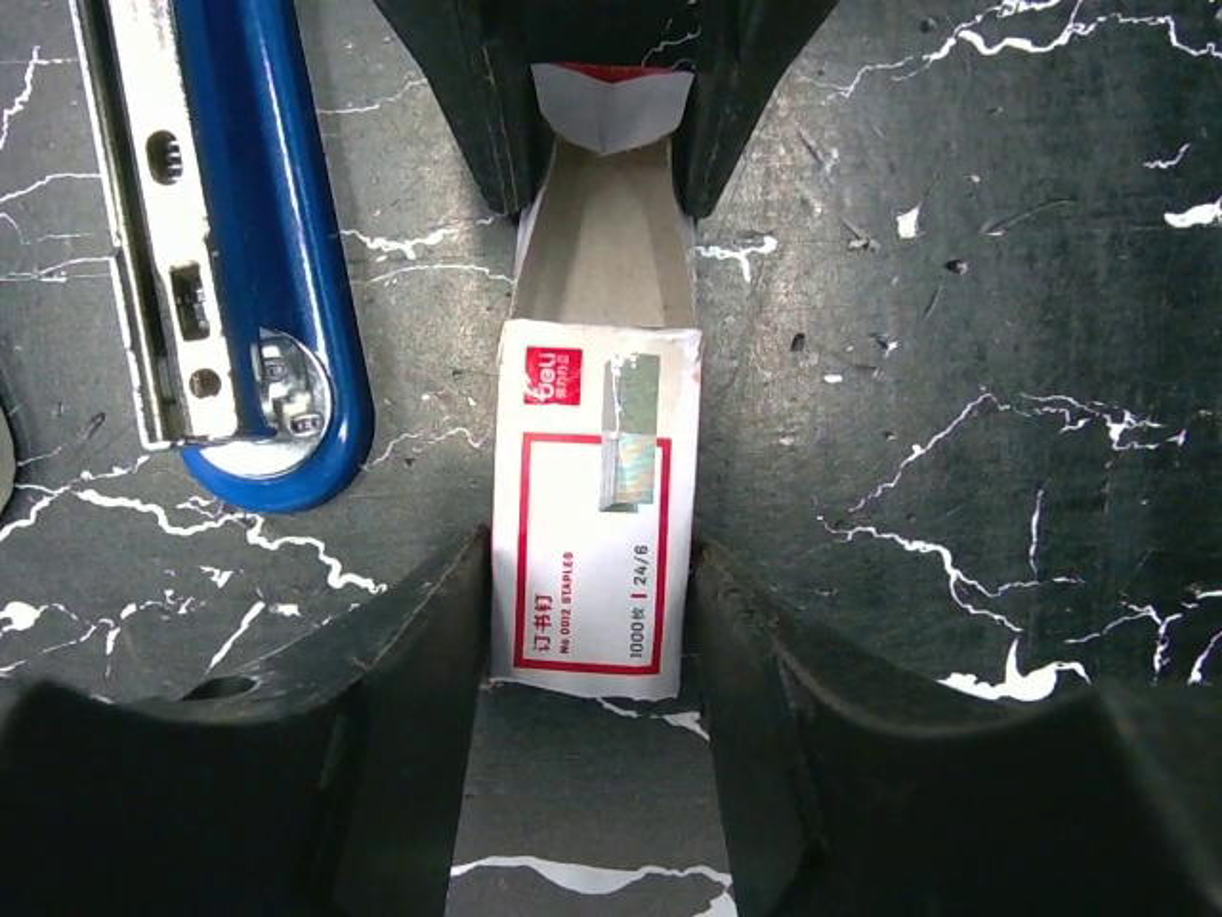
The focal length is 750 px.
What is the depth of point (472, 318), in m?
0.149
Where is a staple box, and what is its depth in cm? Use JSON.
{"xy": [589, 505], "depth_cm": 13.4}
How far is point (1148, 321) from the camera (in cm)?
15.1
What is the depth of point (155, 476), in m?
0.150
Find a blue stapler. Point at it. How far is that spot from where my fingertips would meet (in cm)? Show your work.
Where the fingertips would meet: pixel (587, 558), depth ≈ 14.9 cm
Blue stapler: pixel (239, 251), depth ≈ 12.7 cm
Forward = object depth - fingertip depth = 12.7 - 14.9 = -2.2 cm
Right of the fingertips ≈ -5.9 cm
Down from the fingertips ≈ -5.5 cm
Total distance = √(forward² + right² + down²) = √((-2.2)² + (-5.9)² + (-5.5)²) = 8.4 cm
